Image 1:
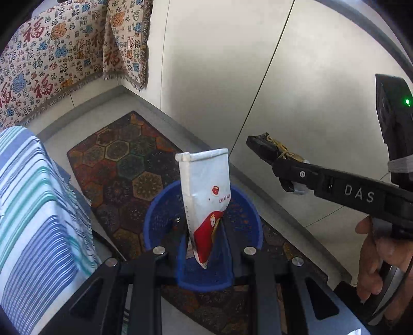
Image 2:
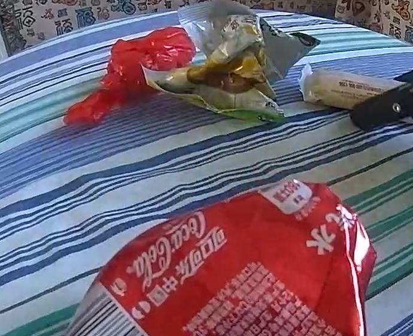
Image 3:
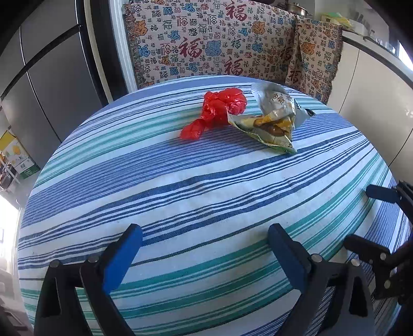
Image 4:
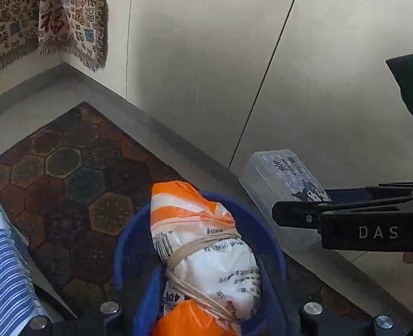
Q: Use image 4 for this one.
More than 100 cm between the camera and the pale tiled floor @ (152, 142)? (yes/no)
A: No
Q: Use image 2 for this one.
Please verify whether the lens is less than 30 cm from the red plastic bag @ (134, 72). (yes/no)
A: Yes
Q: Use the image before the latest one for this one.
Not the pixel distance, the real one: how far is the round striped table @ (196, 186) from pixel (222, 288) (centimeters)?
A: 9
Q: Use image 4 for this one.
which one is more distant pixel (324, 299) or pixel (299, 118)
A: pixel (324, 299)
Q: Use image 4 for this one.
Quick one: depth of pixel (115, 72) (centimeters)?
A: 73
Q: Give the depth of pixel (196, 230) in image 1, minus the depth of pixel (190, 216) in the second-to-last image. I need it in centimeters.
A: -2
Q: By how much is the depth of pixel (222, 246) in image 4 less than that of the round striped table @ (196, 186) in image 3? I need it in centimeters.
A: 3
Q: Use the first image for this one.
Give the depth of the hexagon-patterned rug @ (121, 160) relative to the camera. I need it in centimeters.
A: 56
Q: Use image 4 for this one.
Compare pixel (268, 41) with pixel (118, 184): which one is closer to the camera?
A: pixel (268, 41)
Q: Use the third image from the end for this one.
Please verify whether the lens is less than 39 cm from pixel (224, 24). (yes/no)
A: Yes
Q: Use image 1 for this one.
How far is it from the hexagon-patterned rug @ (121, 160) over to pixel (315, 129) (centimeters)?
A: 65
